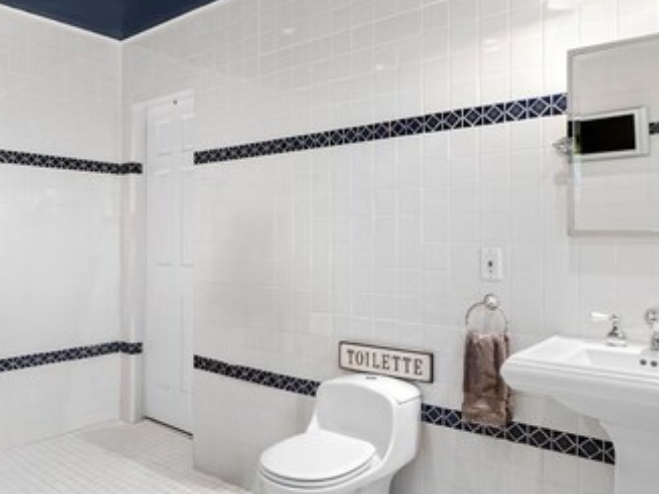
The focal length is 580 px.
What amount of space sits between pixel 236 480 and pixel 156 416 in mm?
1075

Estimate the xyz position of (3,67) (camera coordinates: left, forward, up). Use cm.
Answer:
(190, 314, 105)

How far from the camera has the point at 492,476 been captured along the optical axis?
92.3 inches

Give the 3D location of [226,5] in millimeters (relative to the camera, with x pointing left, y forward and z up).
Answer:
(569, 3117, 1299)

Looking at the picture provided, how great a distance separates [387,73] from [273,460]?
1.65m

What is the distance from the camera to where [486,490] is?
7.74ft

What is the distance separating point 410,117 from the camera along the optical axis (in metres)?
2.52

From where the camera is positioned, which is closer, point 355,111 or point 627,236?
point 627,236

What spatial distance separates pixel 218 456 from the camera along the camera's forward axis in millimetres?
3060

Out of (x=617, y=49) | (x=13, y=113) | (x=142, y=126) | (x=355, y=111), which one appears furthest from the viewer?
(x=142, y=126)

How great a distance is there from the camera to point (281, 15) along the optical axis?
2.90 meters

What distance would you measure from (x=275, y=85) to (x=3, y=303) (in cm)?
200

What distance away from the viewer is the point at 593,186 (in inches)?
85.4

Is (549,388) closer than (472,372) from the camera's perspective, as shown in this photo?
Yes

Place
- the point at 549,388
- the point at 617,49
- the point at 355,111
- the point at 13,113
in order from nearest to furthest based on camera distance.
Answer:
the point at 549,388
the point at 617,49
the point at 355,111
the point at 13,113

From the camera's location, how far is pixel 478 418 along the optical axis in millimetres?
2290

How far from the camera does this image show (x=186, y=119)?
3.61m

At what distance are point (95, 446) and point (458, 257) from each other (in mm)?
2398

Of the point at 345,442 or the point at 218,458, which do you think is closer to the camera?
the point at 345,442

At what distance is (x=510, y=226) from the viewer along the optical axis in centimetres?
230

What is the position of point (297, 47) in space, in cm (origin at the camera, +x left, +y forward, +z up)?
(17, 284, 96)

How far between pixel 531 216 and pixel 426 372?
0.73 m

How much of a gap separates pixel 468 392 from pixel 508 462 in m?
0.30
